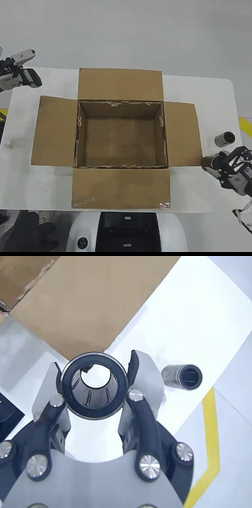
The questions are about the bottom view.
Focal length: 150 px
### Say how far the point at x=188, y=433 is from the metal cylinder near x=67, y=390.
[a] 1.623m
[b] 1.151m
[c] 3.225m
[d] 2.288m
b

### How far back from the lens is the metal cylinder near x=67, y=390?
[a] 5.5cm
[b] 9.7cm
b

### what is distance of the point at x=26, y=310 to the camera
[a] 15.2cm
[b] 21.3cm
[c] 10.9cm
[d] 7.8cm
a

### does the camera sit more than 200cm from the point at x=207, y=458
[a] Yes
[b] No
b

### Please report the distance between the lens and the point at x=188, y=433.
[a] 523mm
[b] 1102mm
b

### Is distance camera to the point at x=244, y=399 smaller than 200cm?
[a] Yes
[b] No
a

